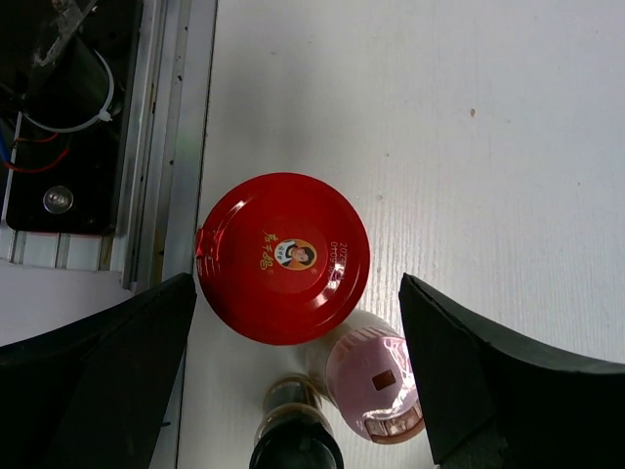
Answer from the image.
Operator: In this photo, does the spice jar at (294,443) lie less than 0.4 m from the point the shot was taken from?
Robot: Yes
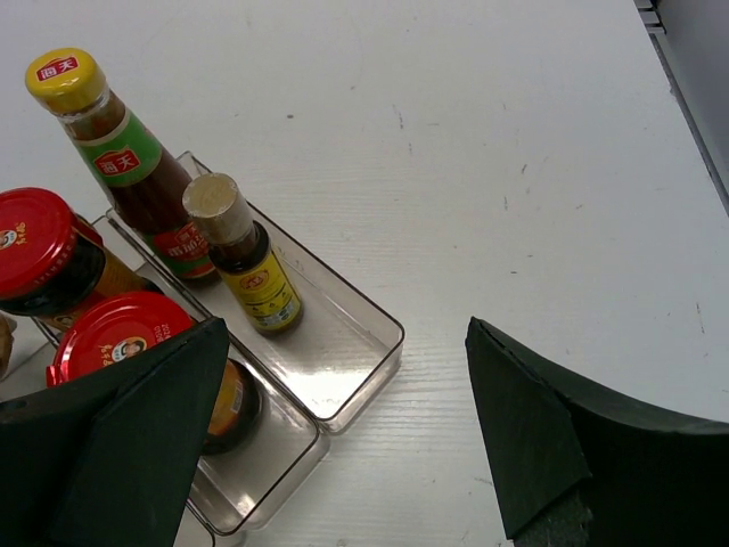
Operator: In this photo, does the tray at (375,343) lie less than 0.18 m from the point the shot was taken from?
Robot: No
